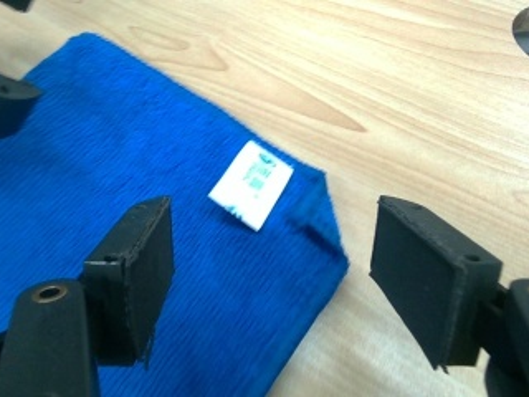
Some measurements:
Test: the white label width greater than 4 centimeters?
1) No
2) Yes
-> 1
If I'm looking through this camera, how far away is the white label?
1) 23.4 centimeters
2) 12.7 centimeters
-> 2
